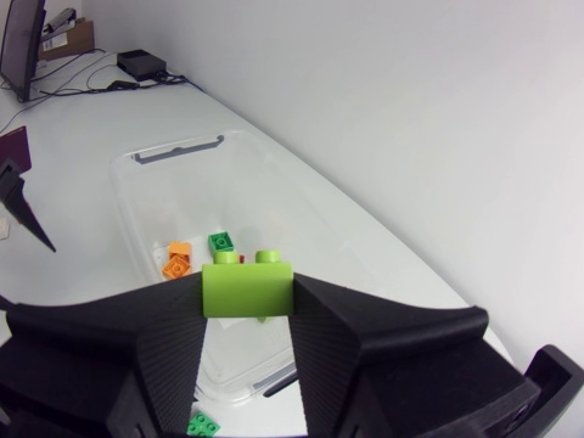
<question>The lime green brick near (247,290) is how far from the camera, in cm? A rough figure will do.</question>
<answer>around 9 centimetres</answer>
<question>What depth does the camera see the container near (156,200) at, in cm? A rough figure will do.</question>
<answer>around 34 centimetres</answer>
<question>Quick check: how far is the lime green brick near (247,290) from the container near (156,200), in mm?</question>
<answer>around 299 millimetres</answer>
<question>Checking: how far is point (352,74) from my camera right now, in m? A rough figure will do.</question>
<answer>around 0.49 metres</answer>
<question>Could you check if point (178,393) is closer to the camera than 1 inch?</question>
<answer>no</answer>
